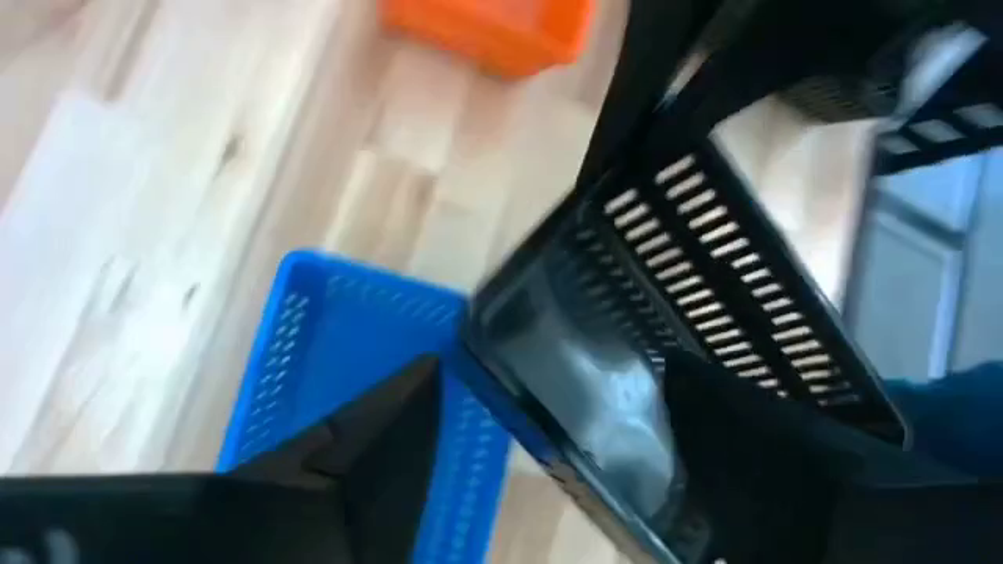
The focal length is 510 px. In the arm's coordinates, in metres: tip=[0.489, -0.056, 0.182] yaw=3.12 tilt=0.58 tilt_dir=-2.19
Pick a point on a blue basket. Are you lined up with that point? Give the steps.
Blue basket: at (353, 320)
Going straight down, the gripper lands at: (503, 370)
Offset right in the picture ≈ -0.032 m
Offset up in the picture ≈ 0.021 m
Picture right, in the arm's axes = (cos(yaw), sin(yaw)) = (cos(3.12), sin(3.12)) = (-1.000, 0.022)
Picture up, in the arm's axes = (-sin(yaw), cos(yaw)) = (-0.022, -1.000)
Move = offset right × picture right + offset up × picture up = -0.032 × (-1.000, 0.022) + 0.021 × (-0.022, -1.000) = (0.032, -0.022) m
Goal = tip + move = (0.489, -0.056) + (0.032, -0.022) = (0.521, -0.078) m
Length of the move = √(0.032² + (-0.022)²) = 0.039 m
Lined up (within 0.02 m)? 0.039 ≥ 0.02, so no
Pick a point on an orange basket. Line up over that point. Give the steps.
Orange basket: at (521, 36)
Going straight down, the gripper lands at: (503, 370)
Offset right in the picture ≈ 0.039 m
Offset up in the picture ≈ 0.157 m
Picture right, in the arm's axes = (cos(yaw), sin(yaw)) = (cos(3.12), sin(3.12)) = (-1.000, 0.022)
Picture up, in the arm's axes = (-sin(yaw), cos(yaw)) = (-0.022, -1.000)
Move = offset right × picture right + offset up × picture up = 0.039 × (-1.000, 0.022) + 0.157 × (-0.022, -1.000) = (-0.042, -0.156) m
Goal = tip + move = (0.489, -0.056) + (-0.042, -0.156) = (0.447, -0.212) m
Length of the move = √((-0.042)² + (-0.156)²) = 0.162 m
Lined up before the move (within 0.02 m)? 0.162 ≥ 0.02, so no
